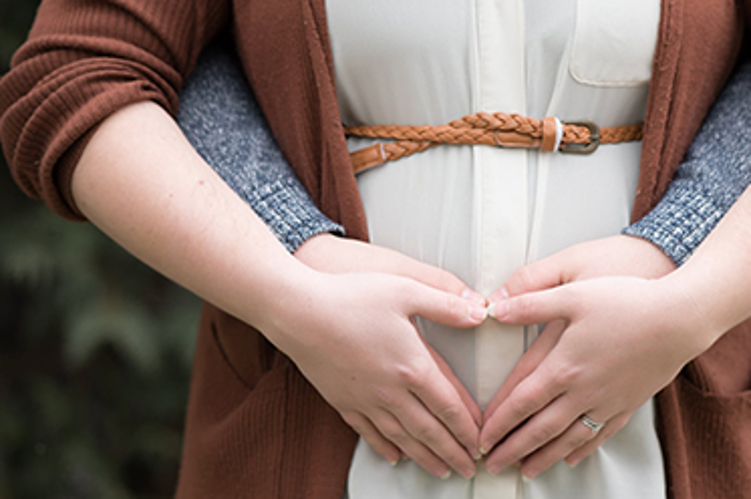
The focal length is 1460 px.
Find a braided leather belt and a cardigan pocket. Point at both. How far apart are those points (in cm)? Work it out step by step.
Braided leather belt: pixel (488, 135), depth: about 93.9 cm
Cardigan pocket: pixel (230, 459), depth: about 99.5 cm
Offset in the image plane: about 27.9 cm
Depth offset = 99.5 - 93.9 = 5.6 cm
Total distance = sqrt(offset in the image plane^2 + depth offset^2) = sqrt(27.9^2 + 5.6^2) = 28.5 cm
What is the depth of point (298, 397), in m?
0.96
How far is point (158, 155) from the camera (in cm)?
91.2
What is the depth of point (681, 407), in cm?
98.2
